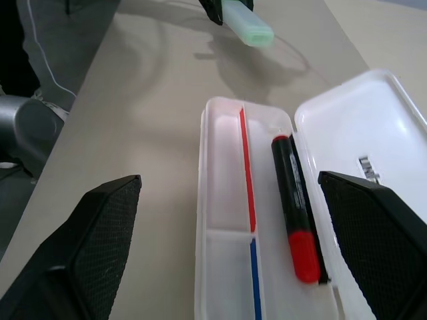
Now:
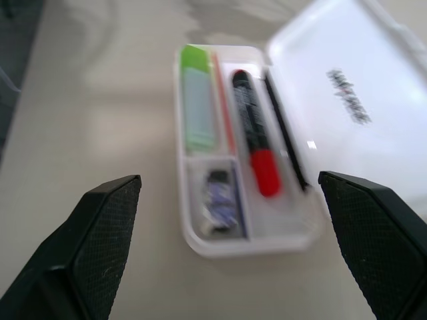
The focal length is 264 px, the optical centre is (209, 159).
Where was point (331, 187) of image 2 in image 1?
on the gripper
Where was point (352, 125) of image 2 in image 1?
hidden
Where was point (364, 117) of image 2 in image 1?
hidden
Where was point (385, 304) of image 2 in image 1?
on the gripper
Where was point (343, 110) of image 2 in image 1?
hidden
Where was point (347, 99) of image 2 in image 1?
hidden
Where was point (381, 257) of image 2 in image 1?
on the gripper
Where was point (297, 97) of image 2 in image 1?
hidden
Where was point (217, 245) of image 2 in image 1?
out of view
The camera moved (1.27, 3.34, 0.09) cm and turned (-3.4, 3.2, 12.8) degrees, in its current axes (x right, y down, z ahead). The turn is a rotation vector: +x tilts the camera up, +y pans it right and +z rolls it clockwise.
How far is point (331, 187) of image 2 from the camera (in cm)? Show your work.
Match in image 1: it moves with the camera, so can't triangulate
Estimated depth ≈ 9.4 cm
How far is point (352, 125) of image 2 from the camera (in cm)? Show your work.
Match in image 1: hidden, so can't triangulate
Estimated depth ≈ 19.9 cm
